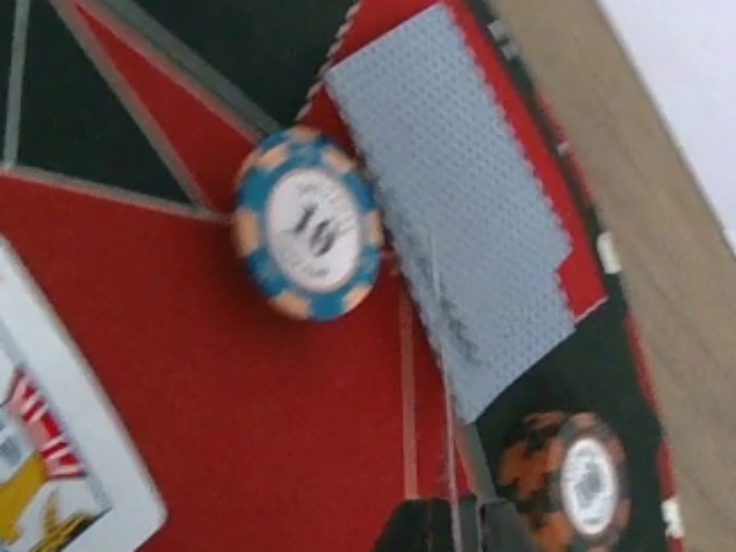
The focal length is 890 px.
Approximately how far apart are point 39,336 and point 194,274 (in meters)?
0.036

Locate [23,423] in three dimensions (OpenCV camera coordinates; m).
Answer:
(-0.057, 0.024, 0.154)

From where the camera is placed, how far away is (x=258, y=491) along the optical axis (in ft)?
0.615

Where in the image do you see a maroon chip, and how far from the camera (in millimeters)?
(566, 482), 239 millimeters

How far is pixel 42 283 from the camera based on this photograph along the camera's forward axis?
0.530ft

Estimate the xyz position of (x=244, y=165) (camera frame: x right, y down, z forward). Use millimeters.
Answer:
(-26, -24, 195)

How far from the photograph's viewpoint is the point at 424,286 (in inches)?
8.63

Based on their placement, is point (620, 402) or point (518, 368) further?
point (620, 402)

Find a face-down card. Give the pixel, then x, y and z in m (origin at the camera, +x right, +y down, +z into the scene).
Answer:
(463, 197), at (0.026, -0.021, 0.237)

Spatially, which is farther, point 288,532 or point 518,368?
point 518,368

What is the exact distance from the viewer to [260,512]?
0.612 feet

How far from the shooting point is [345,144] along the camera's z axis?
221 mm

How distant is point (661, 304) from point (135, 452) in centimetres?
23.1

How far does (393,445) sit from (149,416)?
0.067 meters

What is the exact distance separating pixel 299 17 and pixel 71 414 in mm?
111

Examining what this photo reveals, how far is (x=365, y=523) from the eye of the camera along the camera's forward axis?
0.678 ft

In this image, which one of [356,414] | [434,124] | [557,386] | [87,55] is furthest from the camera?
[557,386]

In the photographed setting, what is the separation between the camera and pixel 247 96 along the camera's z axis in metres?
0.202

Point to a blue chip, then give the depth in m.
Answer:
(308,224), 0.196 m

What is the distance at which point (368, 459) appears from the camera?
0.210 meters
